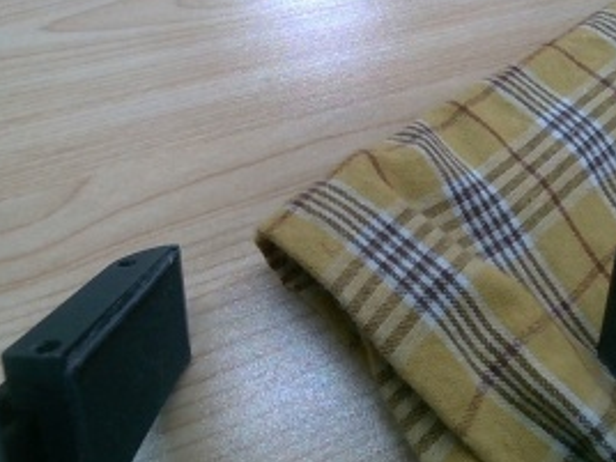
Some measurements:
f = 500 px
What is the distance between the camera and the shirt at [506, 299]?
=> It's about 8.1 centimetres away.
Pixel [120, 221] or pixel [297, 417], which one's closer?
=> Closer: pixel [297, 417]
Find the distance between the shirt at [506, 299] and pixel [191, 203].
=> approx 7.4 centimetres
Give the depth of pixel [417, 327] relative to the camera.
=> It's about 8.0 centimetres away.
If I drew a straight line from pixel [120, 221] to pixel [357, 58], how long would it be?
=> Approximately 7.7 centimetres.
